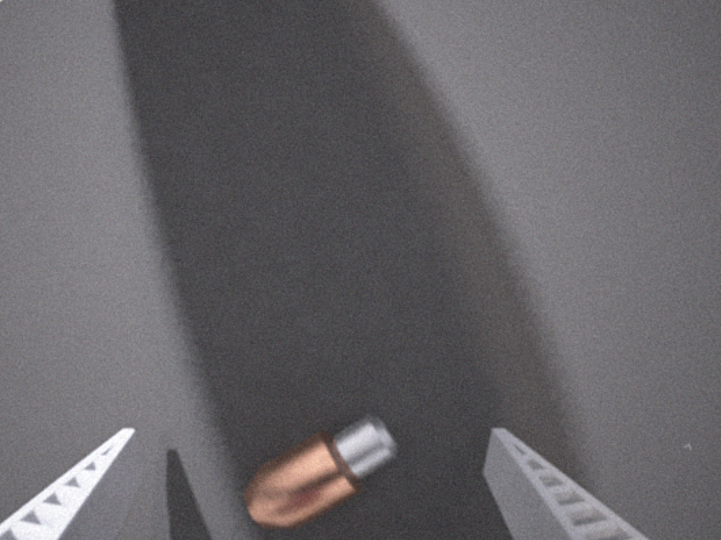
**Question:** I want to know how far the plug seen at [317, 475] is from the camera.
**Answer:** 10.1cm

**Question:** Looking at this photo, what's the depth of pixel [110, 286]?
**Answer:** 12.8cm

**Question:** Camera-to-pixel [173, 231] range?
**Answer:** 13.0cm

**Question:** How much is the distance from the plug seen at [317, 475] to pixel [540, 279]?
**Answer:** 8.1cm

